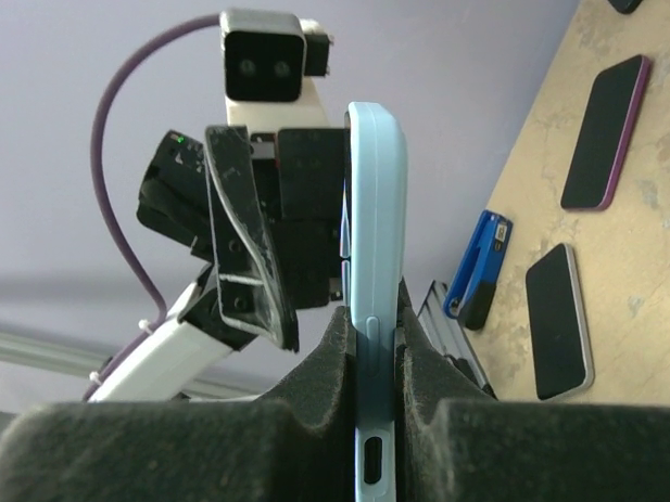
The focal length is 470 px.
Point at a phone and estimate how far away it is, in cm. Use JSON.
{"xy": [618, 87], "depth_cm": 44.1}
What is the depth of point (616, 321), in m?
0.382
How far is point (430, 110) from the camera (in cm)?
64.6
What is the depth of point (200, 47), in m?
0.581
